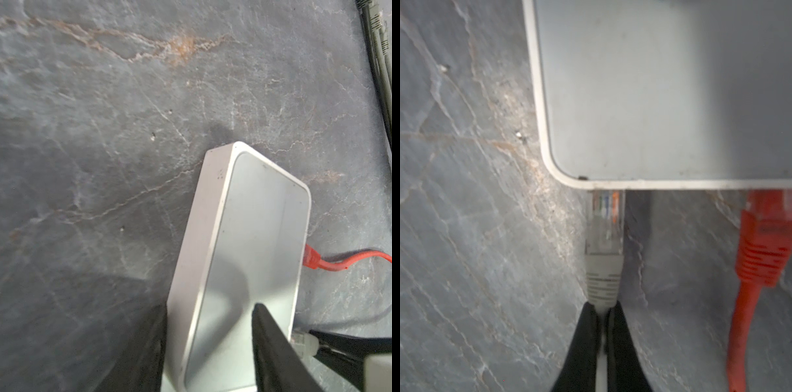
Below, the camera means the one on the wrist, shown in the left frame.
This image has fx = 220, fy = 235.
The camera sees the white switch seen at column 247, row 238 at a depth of 10.1 cm.
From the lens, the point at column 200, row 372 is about 8.6 cm away.
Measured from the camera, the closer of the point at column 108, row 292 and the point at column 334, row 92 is the point at column 108, row 292.
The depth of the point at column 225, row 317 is 9.2 cm.
